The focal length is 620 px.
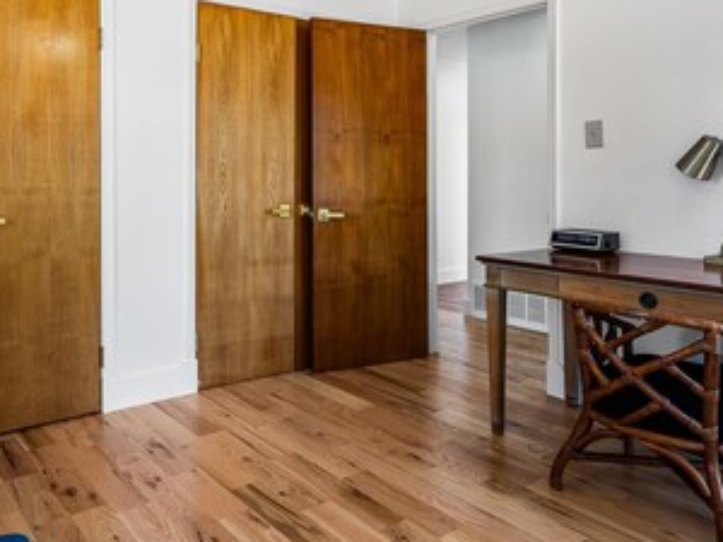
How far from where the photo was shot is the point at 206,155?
10.5 feet

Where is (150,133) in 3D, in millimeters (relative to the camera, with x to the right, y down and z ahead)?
(-1087, -703, 2968)

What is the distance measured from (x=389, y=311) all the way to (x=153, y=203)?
1.64 meters

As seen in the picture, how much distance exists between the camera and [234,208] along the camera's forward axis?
3365 mm

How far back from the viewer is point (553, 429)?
3117 millimetres

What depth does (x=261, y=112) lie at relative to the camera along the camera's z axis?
11.2 ft

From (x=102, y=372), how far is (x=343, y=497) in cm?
135

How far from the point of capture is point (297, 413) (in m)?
3.12

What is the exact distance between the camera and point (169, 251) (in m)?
3.13

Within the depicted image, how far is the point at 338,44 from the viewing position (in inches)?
140

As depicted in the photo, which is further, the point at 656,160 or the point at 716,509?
the point at 656,160

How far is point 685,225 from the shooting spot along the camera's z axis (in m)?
3.07

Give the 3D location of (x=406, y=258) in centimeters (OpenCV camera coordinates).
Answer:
(24, -10, 402)

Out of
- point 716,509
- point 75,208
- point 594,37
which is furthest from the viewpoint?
point 594,37

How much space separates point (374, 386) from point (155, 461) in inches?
53.9

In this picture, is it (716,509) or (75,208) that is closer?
(716,509)

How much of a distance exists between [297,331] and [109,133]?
161 centimetres

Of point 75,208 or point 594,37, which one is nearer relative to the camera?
point 75,208

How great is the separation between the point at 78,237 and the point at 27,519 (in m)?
1.24

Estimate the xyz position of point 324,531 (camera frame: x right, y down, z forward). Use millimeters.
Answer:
(-149, 828, 2152)

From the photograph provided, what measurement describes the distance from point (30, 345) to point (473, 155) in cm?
389

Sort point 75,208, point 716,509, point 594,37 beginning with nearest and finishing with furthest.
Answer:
1. point 716,509
2. point 75,208
3. point 594,37

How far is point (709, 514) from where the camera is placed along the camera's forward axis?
2.47 meters
